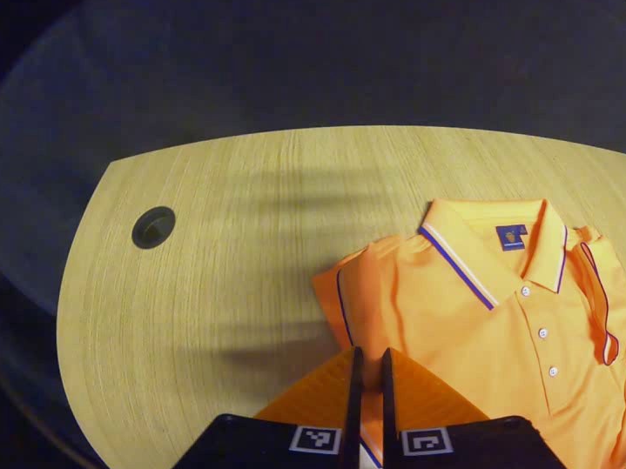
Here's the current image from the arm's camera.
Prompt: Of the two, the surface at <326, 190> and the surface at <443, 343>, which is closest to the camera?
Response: the surface at <443, 343>

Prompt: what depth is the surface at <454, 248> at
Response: 21.1 cm

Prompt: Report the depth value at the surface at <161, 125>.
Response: 31.9 cm

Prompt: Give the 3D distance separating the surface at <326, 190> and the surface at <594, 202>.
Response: 38.7 cm

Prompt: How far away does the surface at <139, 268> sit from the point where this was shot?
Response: 24.3 cm

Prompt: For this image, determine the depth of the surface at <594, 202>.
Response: 24.5 cm

